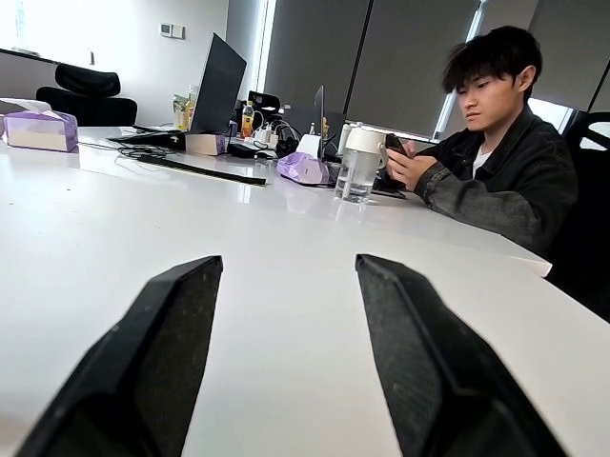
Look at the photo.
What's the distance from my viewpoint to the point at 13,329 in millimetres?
~157 millimetres.
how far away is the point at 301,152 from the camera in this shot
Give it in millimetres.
~724 millimetres.
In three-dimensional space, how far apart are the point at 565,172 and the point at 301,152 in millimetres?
~561 millimetres.
